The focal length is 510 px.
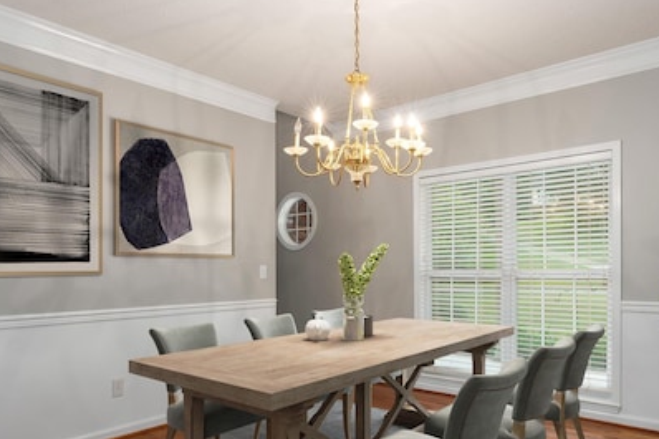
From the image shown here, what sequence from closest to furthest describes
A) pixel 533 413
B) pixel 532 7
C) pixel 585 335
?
pixel 533 413 < pixel 585 335 < pixel 532 7

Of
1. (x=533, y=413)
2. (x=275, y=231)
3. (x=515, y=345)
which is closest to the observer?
(x=533, y=413)

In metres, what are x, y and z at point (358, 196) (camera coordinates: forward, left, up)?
(5.46, -0.30, 0.23)

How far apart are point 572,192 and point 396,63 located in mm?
1719

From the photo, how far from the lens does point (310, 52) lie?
3.79m

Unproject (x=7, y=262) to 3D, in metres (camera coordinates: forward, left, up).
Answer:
(3.06, 1.94, -0.27)

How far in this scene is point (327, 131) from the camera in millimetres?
5611

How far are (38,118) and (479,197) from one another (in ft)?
11.4

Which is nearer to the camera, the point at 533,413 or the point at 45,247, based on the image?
the point at 533,413

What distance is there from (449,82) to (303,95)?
127 cm

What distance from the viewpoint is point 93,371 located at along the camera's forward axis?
3.45m

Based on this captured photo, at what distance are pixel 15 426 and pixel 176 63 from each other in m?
2.75

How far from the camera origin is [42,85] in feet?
10.9

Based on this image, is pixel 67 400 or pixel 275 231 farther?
pixel 275 231

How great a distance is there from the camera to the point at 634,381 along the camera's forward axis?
3669 millimetres

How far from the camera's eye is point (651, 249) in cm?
367

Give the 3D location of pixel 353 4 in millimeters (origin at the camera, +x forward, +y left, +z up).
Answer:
(3117, -139, 1244)

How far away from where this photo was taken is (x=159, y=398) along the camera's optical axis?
381 cm

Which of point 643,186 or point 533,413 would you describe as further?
point 643,186

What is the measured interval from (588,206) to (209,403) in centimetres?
318

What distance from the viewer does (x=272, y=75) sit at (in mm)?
4239

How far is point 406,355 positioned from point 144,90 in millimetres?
2839

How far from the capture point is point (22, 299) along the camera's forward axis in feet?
10.3
